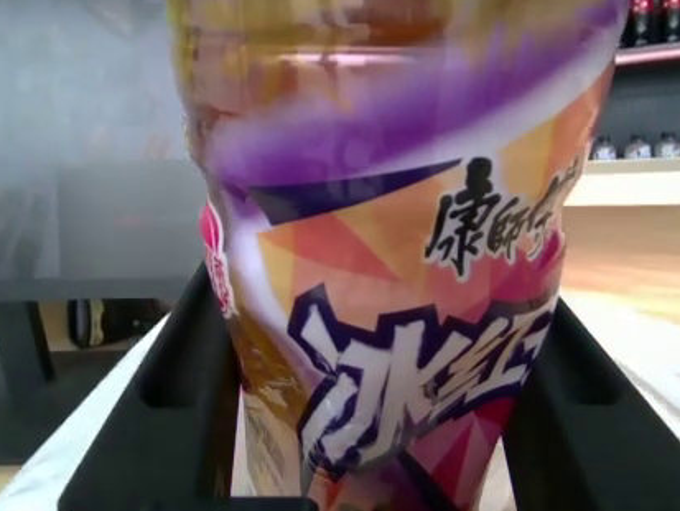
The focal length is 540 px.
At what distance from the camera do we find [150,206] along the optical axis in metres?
0.416

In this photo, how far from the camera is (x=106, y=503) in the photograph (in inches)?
2.50

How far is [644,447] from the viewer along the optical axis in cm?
7.3

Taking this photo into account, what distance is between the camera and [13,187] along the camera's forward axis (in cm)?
43.6

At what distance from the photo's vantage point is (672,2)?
149.7 centimetres

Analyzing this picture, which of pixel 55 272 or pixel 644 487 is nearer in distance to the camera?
pixel 644 487

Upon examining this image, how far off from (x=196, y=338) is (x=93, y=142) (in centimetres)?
38.8

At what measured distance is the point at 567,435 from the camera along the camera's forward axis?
7.5 cm

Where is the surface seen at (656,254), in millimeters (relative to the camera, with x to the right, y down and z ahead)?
(243, 0, 419)

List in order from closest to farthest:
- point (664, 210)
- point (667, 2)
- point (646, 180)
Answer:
point (646, 180)
point (664, 210)
point (667, 2)

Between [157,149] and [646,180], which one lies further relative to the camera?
[157,149]

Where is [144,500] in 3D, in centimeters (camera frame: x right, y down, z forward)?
(-2.4, 3.0, 6.4)

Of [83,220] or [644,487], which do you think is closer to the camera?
[644,487]

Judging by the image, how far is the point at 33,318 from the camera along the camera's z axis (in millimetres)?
480

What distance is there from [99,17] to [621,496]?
1.567ft

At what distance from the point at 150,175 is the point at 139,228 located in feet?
0.139

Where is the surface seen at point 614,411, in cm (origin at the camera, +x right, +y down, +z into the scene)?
(4.0, 2.3, 7.9)

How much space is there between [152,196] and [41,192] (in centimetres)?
9.9

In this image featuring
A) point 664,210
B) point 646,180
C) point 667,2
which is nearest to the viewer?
point 646,180

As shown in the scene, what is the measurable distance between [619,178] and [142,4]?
37.2cm

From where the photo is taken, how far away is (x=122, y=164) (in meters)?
0.420

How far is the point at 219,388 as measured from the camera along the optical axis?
8.4 centimetres

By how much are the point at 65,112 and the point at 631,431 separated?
18.24 inches
